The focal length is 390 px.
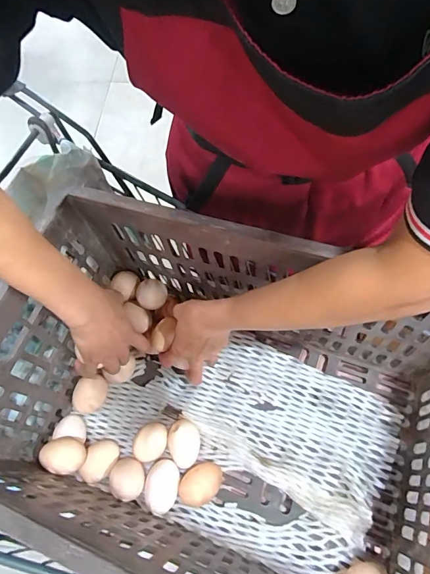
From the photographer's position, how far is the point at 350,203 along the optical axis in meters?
0.413

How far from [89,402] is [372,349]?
374mm

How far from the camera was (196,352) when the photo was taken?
47.3 centimetres

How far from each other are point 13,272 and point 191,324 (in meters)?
0.198

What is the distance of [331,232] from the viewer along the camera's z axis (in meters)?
0.475

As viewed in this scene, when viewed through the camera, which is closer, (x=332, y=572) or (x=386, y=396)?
(x=332, y=572)

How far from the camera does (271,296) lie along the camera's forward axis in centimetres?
35.1

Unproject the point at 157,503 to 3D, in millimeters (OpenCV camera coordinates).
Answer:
(-68, 255, 460)

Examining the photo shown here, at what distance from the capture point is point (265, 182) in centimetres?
40.5

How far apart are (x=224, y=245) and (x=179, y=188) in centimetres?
14.6

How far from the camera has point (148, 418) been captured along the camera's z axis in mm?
534

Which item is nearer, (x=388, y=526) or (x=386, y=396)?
(x=388, y=526)

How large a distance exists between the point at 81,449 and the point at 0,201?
0.320 m

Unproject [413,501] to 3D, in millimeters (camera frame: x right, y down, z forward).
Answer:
(225, 243, 451)

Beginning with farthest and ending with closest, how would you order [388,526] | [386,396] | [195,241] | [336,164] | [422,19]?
[386,396], [388,526], [195,241], [336,164], [422,19]

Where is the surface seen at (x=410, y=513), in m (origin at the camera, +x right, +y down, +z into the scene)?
(0.219, 0.254, 0.447)

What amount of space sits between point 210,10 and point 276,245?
207 millimetres

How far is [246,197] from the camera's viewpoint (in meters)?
0.429

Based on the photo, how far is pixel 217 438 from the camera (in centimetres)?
50.3

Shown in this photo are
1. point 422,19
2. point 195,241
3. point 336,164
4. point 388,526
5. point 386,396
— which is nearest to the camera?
point 422,19

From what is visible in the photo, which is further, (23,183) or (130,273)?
(130,273)

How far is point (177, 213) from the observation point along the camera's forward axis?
38.4 cm

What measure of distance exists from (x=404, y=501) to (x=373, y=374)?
0.148 metres
